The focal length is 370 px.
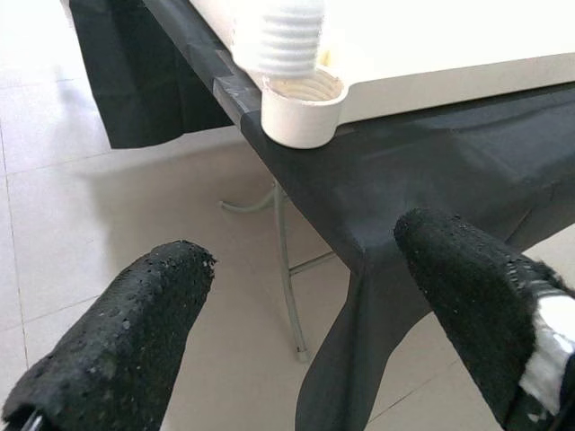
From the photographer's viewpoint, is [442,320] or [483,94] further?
[483,94]

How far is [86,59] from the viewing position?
0.805 meters

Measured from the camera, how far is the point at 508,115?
13.20 inches

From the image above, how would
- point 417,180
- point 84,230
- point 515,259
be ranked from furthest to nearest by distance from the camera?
point 84,230 > point 417,180 > point 515,259

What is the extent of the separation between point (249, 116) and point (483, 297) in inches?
9.27

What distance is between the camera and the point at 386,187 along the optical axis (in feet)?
0.815

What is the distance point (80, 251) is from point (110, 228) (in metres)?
0.105

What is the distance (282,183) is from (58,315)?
2.849ft

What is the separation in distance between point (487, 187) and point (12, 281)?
108.9 cm

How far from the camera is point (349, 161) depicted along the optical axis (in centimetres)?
26.1

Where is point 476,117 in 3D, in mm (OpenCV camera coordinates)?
(165, -88, 325)

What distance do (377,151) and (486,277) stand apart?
21.6cm

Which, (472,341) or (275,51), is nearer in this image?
(472,341)

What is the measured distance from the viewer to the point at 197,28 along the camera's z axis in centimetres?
35.5

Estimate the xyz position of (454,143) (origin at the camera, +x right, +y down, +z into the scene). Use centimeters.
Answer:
(13.1, -5.8, 29.5)

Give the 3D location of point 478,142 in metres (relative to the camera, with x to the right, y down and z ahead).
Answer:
(0.154, -0.060, 0.301)

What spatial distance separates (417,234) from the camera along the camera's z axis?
9.2cm

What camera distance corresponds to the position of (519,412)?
0.203ft

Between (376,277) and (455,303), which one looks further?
(376,277)

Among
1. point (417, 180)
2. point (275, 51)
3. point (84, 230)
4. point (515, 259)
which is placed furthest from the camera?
point (84, 230)

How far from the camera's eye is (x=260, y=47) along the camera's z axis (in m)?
0.198

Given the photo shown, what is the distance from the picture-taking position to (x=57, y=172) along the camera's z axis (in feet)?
3.920

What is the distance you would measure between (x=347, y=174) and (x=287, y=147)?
0.151 ft
